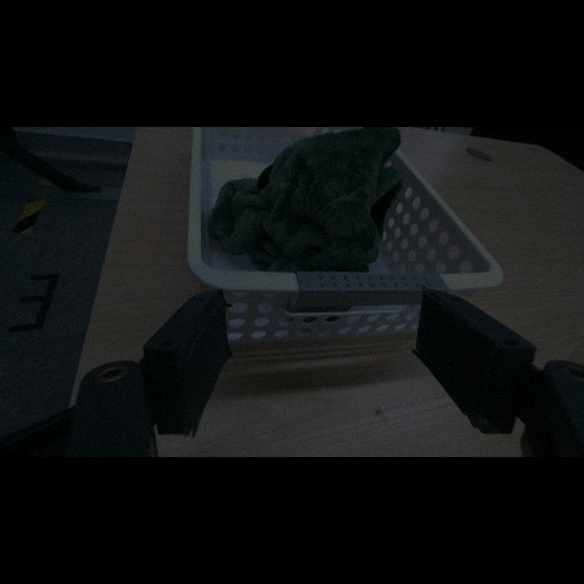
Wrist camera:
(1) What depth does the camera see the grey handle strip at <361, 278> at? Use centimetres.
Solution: 14.2
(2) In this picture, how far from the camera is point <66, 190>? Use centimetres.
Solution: 112.5
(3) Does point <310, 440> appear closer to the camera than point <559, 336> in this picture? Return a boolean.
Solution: True
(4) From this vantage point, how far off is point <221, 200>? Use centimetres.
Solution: 22.5
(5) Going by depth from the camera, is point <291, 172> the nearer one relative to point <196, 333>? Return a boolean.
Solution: False
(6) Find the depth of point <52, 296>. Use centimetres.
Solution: 84.3
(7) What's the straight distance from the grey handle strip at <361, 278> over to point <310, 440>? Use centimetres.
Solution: 9.4
